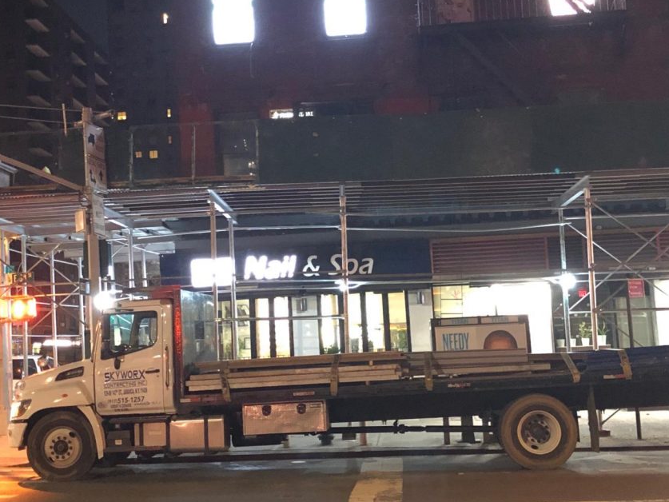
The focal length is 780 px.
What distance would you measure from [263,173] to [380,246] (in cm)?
631

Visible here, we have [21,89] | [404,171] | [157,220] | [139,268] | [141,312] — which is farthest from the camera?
[21,89]

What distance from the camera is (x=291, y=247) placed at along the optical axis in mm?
20074

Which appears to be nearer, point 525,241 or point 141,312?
point 141,312

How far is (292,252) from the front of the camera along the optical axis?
2006cm

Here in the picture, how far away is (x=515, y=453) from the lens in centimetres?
1125

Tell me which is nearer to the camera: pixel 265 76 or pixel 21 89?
pixel 265 76

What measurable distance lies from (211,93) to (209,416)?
11.6 metres

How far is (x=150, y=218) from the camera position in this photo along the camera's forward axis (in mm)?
17616

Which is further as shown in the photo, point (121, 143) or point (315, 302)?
point (315, 302)

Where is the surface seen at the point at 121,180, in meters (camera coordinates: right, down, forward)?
(-3.99, -1.33, 14.57)

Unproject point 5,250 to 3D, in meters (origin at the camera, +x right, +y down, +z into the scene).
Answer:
(-7.79, -0.01, 18.31)

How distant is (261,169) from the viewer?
1441 cm

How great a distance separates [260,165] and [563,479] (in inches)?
295

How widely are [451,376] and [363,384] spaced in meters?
1.29

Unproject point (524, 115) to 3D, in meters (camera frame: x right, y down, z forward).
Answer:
(3.51, -2.51, 14.52)

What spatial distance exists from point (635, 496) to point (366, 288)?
11.6 metres

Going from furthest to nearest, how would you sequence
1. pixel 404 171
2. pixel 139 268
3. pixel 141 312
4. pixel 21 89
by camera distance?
pixel 21 89 → pixel 139 268 → pixel 404 171 → pixel 141 312

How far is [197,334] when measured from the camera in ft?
41.4

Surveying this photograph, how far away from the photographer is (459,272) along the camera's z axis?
2002 cm

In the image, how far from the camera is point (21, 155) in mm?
15686

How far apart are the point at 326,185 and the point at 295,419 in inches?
195

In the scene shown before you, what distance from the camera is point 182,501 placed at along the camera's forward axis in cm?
972
